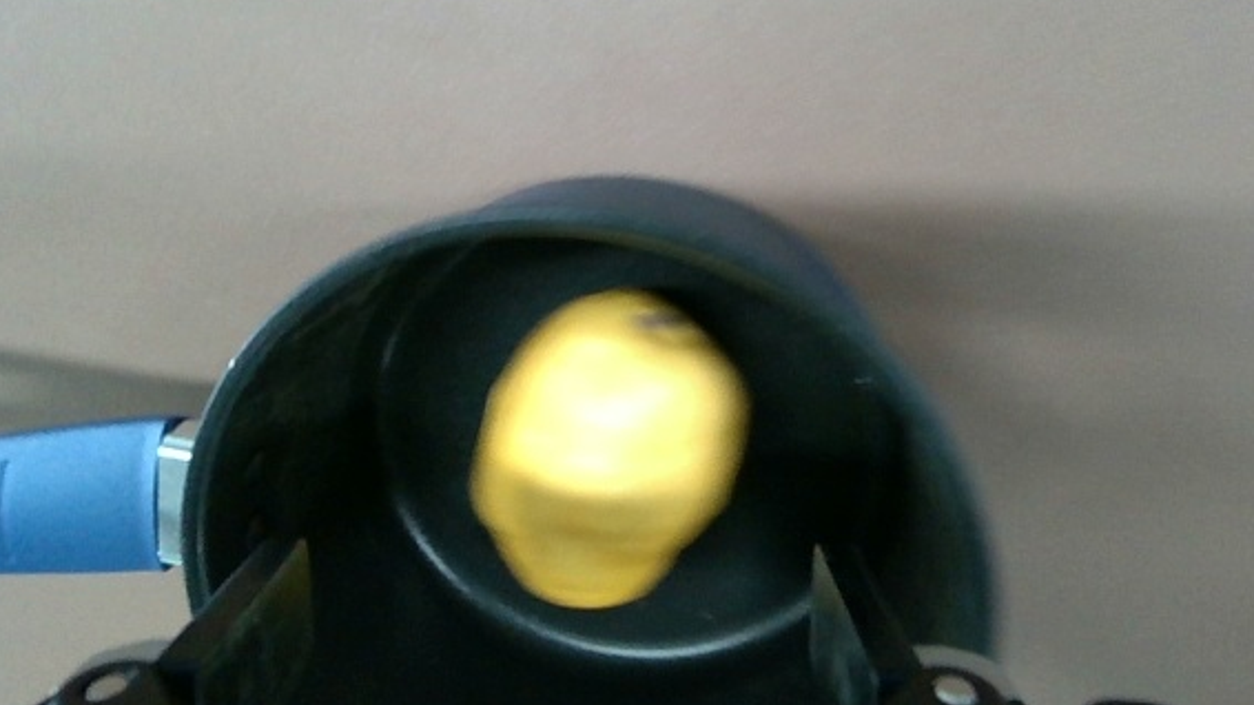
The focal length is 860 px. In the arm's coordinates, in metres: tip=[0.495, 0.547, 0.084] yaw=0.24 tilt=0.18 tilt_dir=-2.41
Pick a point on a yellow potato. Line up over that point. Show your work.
Yellow potato: at (612, 433)
Going straight down, the gripper lands at: (602, 482)
Offset right in the image ≈ 0.003 m
Offset up in the image ≈ 0.011 m
Image right, in the arm's axes = (cos(yaw), sin(yaw)) = (cos(0.24), sin(0.24)) = (0.971, 0.238)
Image up, in the arm's axes = (-sin(yaw), cos(yaw)) = (-0.238, 0.971)
Move = offset right × image right + offset up × image up = 0.003 × (0.971, 0.238) + 0.011 × (-0.238, 0.971) = (0.000, 0.011) m
Goal = tip + move = (0.495, 0.547) + (0.000, 0.011) = (0.495, 0.558) m
Length of the move = √(0.000² + 0.011²) = 0.011 m
Already lined up (within 0.02 m)? 0.011 < 0.02, so yes
